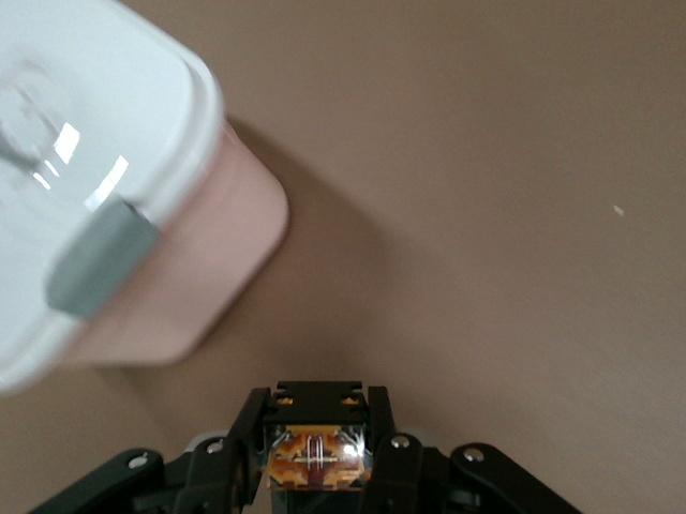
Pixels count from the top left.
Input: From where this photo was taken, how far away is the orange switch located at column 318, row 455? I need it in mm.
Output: 128 millimetres.
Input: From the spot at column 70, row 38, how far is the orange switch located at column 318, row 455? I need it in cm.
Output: 33.9 centimetres.
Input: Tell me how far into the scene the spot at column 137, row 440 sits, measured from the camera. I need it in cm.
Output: 35.5 centimetres.
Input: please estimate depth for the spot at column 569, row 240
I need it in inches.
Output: 10.8 inches.
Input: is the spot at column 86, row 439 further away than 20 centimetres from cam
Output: Yes.
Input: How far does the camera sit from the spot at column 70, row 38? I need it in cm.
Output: 29.8 centimetres.
